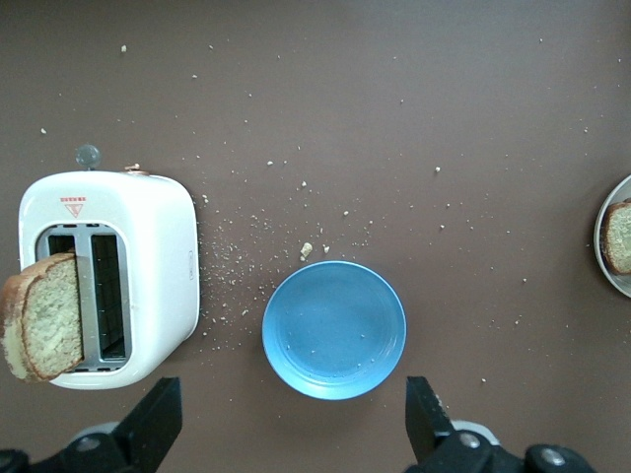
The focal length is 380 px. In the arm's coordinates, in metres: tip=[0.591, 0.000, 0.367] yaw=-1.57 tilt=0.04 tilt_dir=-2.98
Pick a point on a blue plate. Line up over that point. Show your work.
Blue plate: pixel (333, 320)
Spot straight below the gripper: (309, 251)
Offset right in the picture: about 0.032 m
Offset up in the picture: about -0.099 m
Picture right, in the arm's axes = (cos(yaw), sin(yaw)) = (cos(-1.57), sin(-1.57)) = (0.001, -1.000)
Picture up, in the arm's axes = (-sin(yaw), cos(yaw)) = (1.000, 0.001)
Move = offset right * picture right + offset up * picture up = 0.032 * (0.001, -1.000) + (-0.099) * (1.000, 0.001) = (-0.099, -0.032) m
New position = tip + move = (0.591, 0.000) + (-0.099, -0.032) = (0.492, -0.032) m
Distance to move = sqrt((-0.099)^2 + (-0.032)^2) = 0.104 m
Lined up to begin with (within 0.02 m)? 0.104 >= 0.02, so no
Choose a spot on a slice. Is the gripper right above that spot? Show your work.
Slice: pixel (40, 315)
Spot straight below the gripper: (309, 251)
Offset right in the picture: about -0.231 m
Offset up in the picture: about -0.019 m
Picture right, in the arm's axes = (cos(yaw), sin(yaw)) = (cos(-1.57), sin(-1.57)) = (0.001, -1.000)
Picture up, in the arm's axes = (-sin(yaw), cos(yaw)) = (1.000, 0.001)
Move = offset right * picture right + offset up * picture up = -0.231 * (0.001, -1.000) + (-0.019) * (1.000, 0.001) = (-0.019, 0.231) m
New position = tip + move = (0.591, 0.000) + (-0.019, 0.231) = (0.572, 0.231) m
Distance to move = sqrt((-0.019)^2 + 0.231^2) = 0.232 m
Lined up (within 0.02 m)? 0.232 >= 0.02, so no
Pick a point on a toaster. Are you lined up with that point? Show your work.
Toaster: pixel (128, 222)
Spot straight below the gripper: (309, 251)
Offset right in the picture: about -0.169 m
Offset up in the picture: about 0.058 m
Picture right, in the arm's axes = (cos(yaw), sin(yaw)) = (cos(-1.57), sin(-1.57)) = (0.001, -1.000)
Picture up, in the arm's axes = (-sin(yaw), cos(yaw)) = (1.000, 0.001)
Move = offset right * picture right + offset up * picture up = -0.169 * (0.001, -1.000) + 0.058 * (1.000, 0.001) = (0.058, 0.169) m
New position = tip + move = (0.591, 0.000) + (0.058, 0.169) = (0.649, 0.169) m
Distance to move = sqrt(0.058^2 + 0.169^2) = 0.179 m
Lined up (within 0.02 m)? 0.179 >= 0.02, so no
